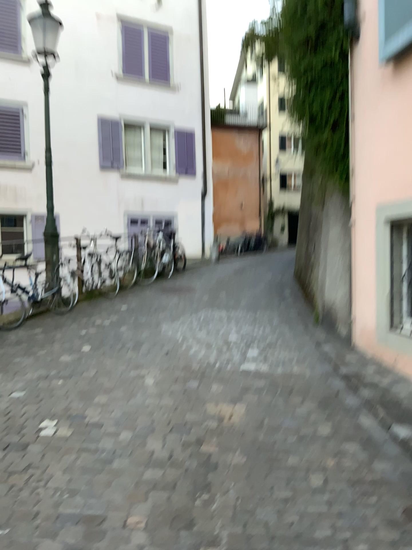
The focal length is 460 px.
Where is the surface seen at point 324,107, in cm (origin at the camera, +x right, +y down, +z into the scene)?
(121, -165, 468)

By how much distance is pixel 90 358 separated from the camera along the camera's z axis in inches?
167

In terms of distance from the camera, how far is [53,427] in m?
2.84

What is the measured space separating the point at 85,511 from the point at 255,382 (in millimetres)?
1898

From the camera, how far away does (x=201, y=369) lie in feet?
13.1

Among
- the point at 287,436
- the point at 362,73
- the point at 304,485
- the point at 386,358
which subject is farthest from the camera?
the point at 362,73

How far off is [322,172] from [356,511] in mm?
3416

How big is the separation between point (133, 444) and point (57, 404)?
83cm

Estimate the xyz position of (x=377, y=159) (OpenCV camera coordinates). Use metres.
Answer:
(1.46, -0.93, 3.87)

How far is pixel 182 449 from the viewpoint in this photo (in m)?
2.62

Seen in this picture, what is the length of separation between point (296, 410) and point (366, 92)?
276 cm

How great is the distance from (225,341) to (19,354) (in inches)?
79.5

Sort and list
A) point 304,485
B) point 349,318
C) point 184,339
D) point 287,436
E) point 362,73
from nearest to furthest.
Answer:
point 304,485 < point 287,436 < point 362,73 < point 349,318 < point 184,339

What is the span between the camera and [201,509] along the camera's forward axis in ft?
6.86

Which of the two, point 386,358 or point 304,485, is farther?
point 386,358

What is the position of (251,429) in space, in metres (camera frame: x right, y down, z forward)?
(0.29, 1.01, 2.88)

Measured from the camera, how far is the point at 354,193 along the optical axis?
13.9 feet

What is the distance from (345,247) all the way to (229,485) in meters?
3.02

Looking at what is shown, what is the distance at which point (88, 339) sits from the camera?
4.88 meters

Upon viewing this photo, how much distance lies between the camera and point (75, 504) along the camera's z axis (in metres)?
2.09

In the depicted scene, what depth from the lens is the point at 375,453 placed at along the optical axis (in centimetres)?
262

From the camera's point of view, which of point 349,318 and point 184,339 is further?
point 184,339
